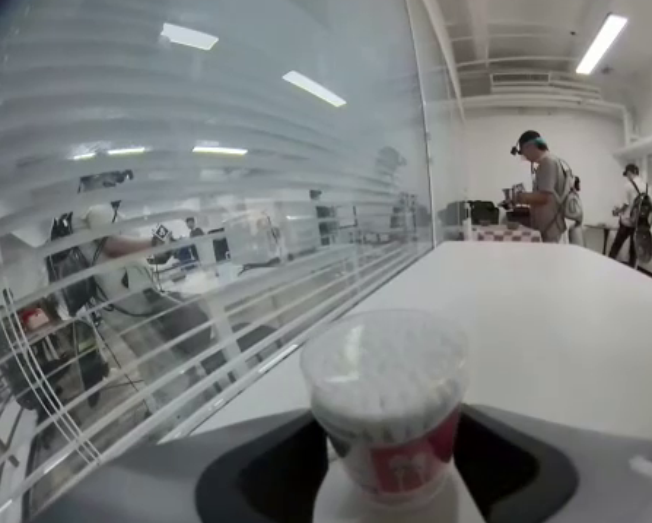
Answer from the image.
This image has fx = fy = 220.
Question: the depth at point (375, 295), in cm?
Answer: It's 41.1 cm away.

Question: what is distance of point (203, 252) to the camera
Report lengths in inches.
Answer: I'd estimate 7.6 in.

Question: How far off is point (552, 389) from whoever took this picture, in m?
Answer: Maybe 0.100 m.

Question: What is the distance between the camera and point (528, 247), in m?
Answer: Depth: 0.604 m.

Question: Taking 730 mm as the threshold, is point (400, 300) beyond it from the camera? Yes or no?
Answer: No

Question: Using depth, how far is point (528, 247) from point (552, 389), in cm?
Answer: Looks like 76.8 cm.

